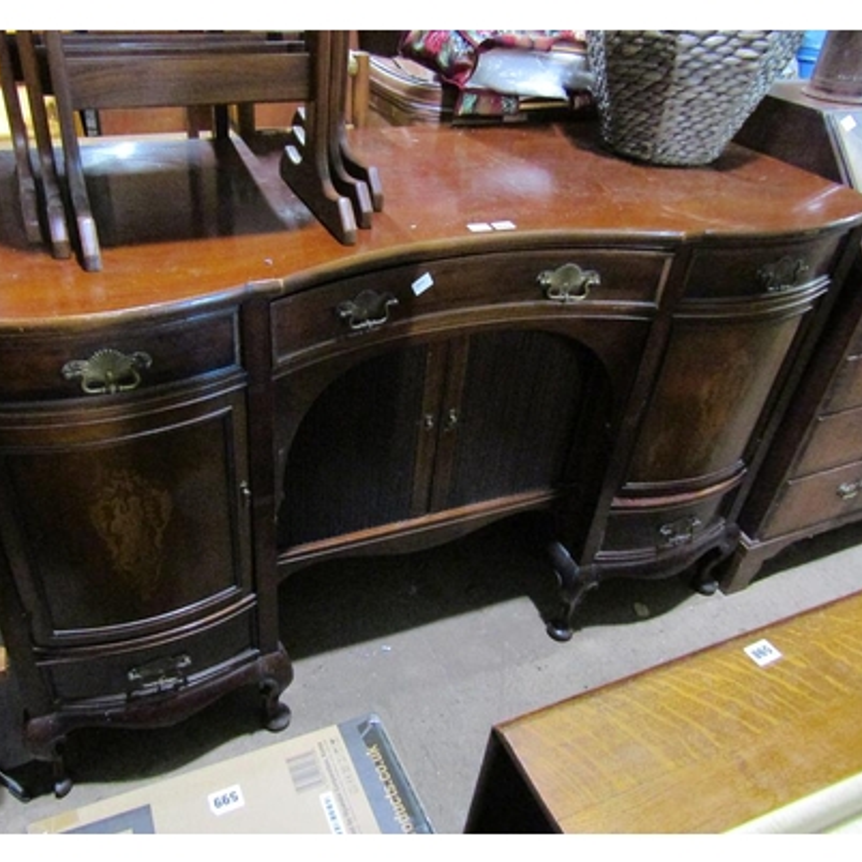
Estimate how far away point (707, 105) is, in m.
1.148
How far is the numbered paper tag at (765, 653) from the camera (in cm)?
98.4
